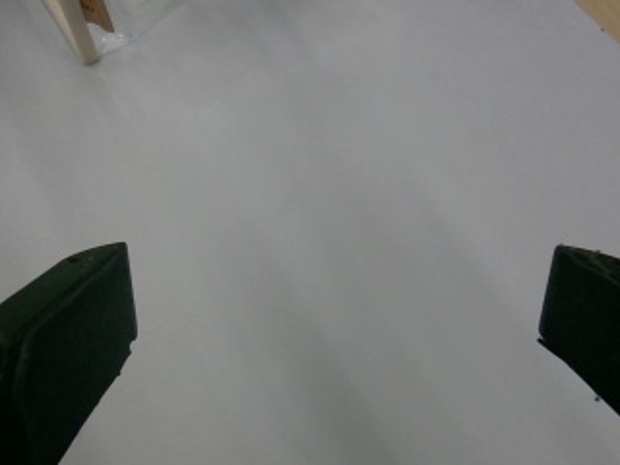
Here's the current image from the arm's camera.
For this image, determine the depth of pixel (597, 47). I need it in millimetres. 308
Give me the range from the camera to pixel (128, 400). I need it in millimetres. 200
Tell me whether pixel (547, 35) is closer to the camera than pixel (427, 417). no
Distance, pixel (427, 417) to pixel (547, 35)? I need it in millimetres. 279
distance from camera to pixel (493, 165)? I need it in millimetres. 265
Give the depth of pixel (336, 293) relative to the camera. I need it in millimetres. 227
